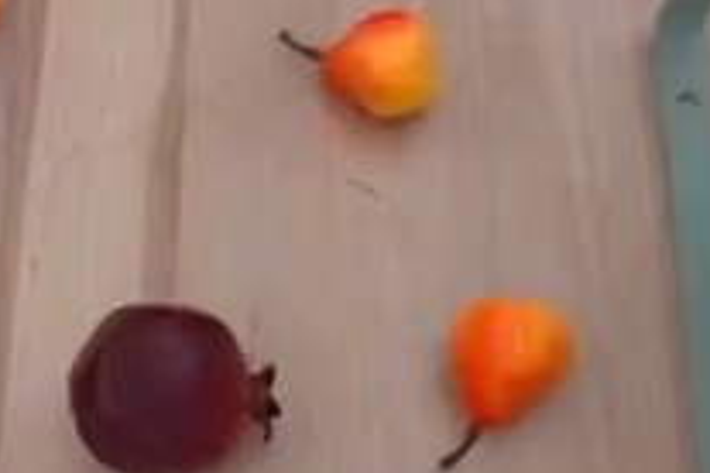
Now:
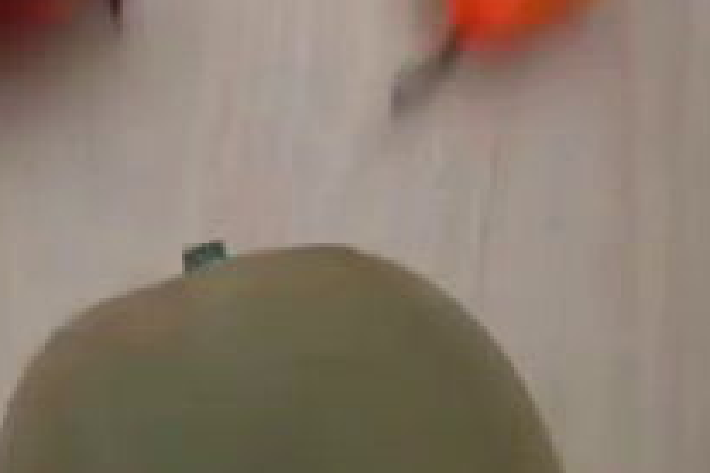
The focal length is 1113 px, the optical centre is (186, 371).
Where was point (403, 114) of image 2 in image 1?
[448, 468]
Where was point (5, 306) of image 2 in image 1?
out of view
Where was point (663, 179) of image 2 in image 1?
out of view
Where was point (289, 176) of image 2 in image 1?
out of view
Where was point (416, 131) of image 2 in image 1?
out of view
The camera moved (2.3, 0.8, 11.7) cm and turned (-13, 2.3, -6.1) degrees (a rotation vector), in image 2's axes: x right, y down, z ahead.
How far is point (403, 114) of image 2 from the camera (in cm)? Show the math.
Match in image 1: (448, 468)
Lens distortion: small
Without the rotation = (448, 468) rotated by (13, -2.3, 6.1) degrees = (404, 240)
Parallax in y = 240 - 114 = 126 px
Pixels from centre = 240 - 371 = -131 px
Depth = (focal length * move down - pixels from centre * move ahead) / parallax = (1113 * 0.8 - (-131) * 11.7) / 126 = (890.4 - (-1532.7)) / 126 = 2423.1 / 126 = 19.2 cm
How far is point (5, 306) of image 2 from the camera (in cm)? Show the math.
Match in image 1: out of view, so can't triangulate
Depth ~ 18.6 cm
